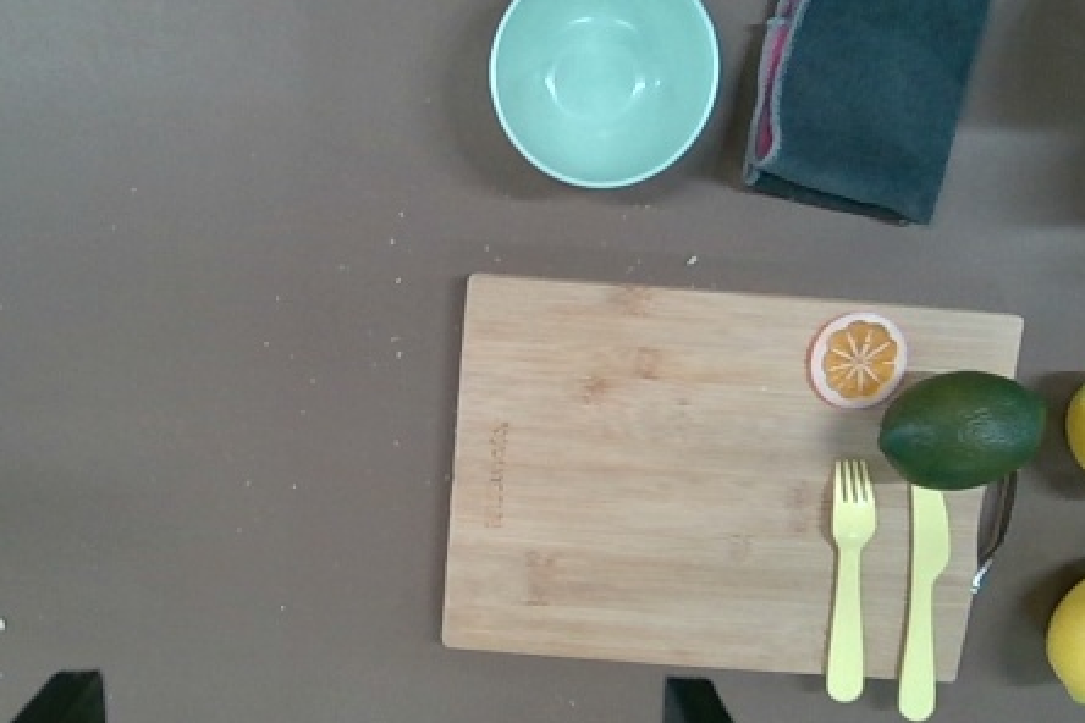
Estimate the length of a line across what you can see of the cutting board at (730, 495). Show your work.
Real span ≈ 23.8 cm
Endpoints: (719, 667), (745, 294)
Span in the image = √((745 − 719)² + (667 − 294)²) = 374 px
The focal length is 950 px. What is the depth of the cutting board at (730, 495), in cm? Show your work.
Distance = focal length × real span ÷ span in the image = 950 × 23.8 ÷ 374 = 60.5 cm
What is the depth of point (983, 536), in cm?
58.6
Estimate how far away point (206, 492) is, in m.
0.60
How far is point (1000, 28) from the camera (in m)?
0.54
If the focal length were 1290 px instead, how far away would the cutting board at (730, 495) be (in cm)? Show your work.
Distance = focal length × real span ÷ span in the image = 1290 × 23.8 ÷ 374 = 82.1 cm
